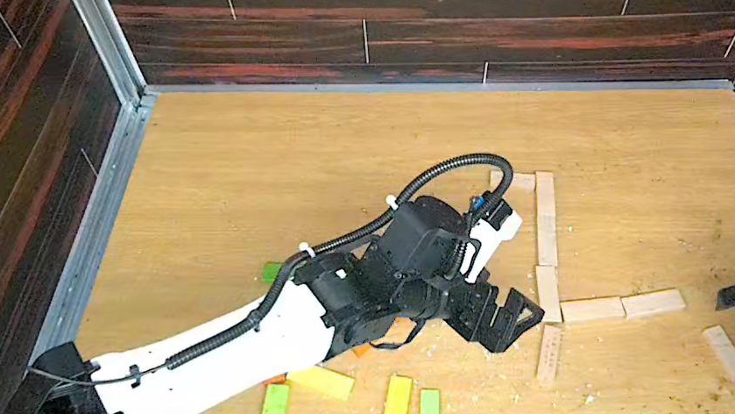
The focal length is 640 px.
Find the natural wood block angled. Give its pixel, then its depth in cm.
(654, 302), 95.7 cm
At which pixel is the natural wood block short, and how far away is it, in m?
(577, 310), 0.910 m
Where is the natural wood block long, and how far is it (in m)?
(545, 182), 1.066 m
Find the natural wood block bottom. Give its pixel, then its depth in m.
(549, 355), 0.883 m
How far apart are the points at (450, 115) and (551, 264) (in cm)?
33.8
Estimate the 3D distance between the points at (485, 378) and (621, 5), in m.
0.655
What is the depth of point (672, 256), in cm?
100.5
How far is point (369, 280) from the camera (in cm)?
60.6
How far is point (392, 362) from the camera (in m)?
0.884
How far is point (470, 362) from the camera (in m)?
0.890
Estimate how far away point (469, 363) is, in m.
0.889
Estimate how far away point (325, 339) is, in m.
0.530
